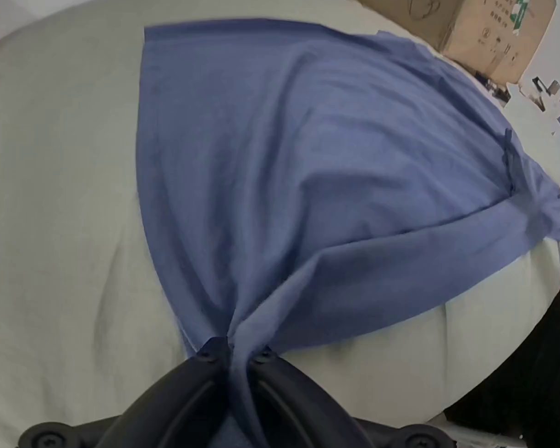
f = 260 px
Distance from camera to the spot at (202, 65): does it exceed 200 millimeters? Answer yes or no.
Yes
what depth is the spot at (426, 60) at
The spot at (426, 60) sits about 358 millimeters away.
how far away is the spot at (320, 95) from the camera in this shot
That's 244 millimeters.
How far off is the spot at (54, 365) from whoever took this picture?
92 millimeters.
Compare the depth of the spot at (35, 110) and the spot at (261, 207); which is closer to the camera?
The spot at (261, 207) is in front.
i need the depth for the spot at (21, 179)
Maybe 144 millimeters.
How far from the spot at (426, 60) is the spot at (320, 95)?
Roughly 293 millimeters in a straight line.
